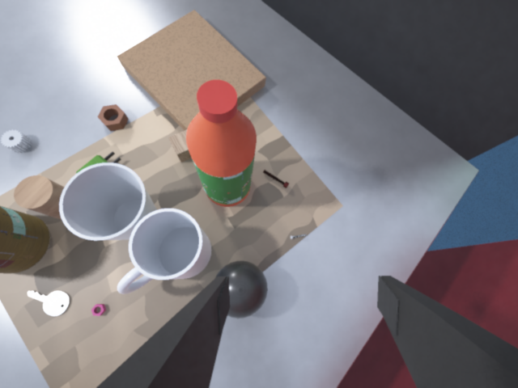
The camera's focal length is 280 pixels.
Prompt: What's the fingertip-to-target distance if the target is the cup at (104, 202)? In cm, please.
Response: approx 31 centimetres

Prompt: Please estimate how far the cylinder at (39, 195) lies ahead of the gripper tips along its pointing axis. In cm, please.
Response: That'd be 16 centimetres.

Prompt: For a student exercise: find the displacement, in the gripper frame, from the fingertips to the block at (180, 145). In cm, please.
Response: Estimate: 15 centimetres left, 7 centimetres up and 27 centimetres forward.

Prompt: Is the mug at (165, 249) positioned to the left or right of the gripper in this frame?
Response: The mug at (165, 249)? left.

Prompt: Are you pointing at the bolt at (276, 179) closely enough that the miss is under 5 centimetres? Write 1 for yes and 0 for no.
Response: 1

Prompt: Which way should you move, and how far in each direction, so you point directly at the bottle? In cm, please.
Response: Roughly 6 centimetres left and 7 centimetres up.

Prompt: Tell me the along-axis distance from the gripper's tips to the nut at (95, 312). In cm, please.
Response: Approximately 19 centimetres.

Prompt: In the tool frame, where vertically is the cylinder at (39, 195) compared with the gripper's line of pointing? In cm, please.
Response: You need 2 centimetres up.

